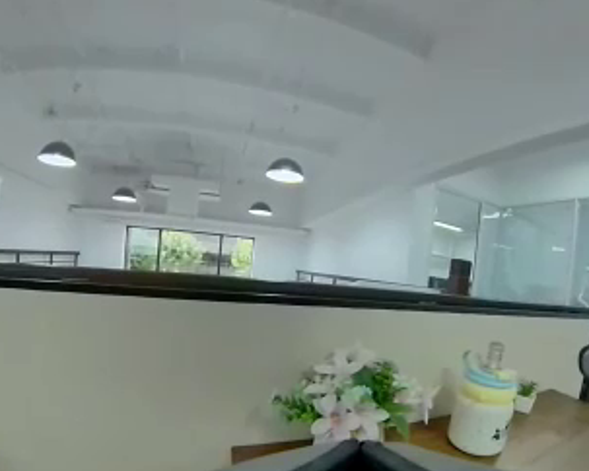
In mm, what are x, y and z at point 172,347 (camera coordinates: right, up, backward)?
(-196, -166, -428)

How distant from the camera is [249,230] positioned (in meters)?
5.887

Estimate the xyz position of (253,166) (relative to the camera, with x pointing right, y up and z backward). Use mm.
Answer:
(-796, 1340, -5831)

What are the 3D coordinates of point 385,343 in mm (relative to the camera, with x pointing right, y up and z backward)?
(173, -205, -514)

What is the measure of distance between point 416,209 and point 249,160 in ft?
10.895

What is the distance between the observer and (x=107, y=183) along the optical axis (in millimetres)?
5613

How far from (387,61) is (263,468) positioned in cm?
408.6

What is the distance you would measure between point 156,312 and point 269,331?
0.180m

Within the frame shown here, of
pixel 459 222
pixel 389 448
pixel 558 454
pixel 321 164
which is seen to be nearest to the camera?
pixel 389 448

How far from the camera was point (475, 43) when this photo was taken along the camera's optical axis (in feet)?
7.951

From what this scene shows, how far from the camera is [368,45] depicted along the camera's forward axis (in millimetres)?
3167

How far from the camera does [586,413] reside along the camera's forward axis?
454 millimetres

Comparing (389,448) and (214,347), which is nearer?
(389,448)

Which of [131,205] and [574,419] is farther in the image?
[131,205]

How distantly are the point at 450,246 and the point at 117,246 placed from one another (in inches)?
229.80

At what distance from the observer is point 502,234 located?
12.307 feet

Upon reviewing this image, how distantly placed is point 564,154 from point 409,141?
1921 mm

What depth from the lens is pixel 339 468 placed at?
78 millimetres

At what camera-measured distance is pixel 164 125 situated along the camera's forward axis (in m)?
4.641

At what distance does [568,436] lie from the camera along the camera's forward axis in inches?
14.49

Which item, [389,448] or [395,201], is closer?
[389,448]

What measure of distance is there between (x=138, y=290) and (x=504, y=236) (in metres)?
4.671

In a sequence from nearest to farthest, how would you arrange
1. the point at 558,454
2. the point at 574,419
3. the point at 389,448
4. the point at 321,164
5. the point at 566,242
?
the point at 389,448 < the point at 558,454 < the point at 574,419 < the point at 566,242 < the point at 321,164
